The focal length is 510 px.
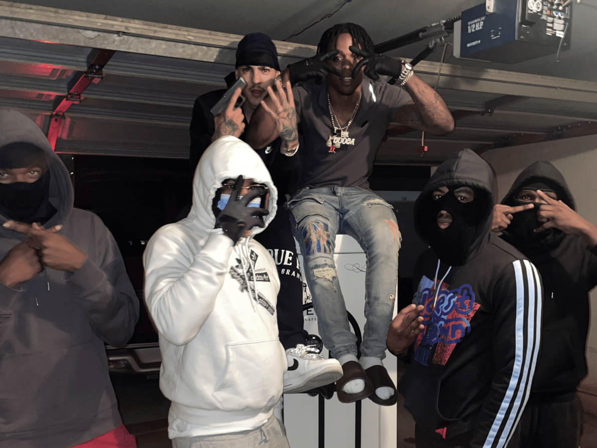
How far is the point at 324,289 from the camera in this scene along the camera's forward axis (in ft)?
7.77

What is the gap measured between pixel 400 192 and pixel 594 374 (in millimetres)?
3794

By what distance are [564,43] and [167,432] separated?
4113 millimetres

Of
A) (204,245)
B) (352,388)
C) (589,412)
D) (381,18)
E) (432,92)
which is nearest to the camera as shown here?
(204,245)

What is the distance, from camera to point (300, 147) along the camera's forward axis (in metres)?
2.53

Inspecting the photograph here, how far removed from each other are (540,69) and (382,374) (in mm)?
3519

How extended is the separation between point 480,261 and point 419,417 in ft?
2.47

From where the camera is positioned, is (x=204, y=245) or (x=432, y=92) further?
(x=432, y=92)

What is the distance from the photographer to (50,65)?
8.46 feet

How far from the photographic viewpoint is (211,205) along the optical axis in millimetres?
1863

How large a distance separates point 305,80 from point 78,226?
1212mm

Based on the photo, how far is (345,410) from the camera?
278 centimetres

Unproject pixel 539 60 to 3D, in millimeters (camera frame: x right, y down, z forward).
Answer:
(2029, -1372, 4281)

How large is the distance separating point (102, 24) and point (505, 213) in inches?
90.6

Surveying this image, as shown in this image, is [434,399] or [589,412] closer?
[434,399]

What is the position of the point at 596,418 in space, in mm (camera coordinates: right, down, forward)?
(3016, 1962, 5145)

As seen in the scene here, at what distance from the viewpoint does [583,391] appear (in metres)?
5.67

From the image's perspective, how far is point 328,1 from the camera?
334cm

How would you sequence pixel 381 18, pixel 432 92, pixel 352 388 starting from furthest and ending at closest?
pixel 381 18, pixel 432 92, pixel 352 388

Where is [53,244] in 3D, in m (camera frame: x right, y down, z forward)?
(-0.86, 0.07, 1.79)

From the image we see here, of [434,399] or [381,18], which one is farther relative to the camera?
[381,18]

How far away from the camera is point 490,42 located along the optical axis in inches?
111

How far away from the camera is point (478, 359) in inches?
87.0
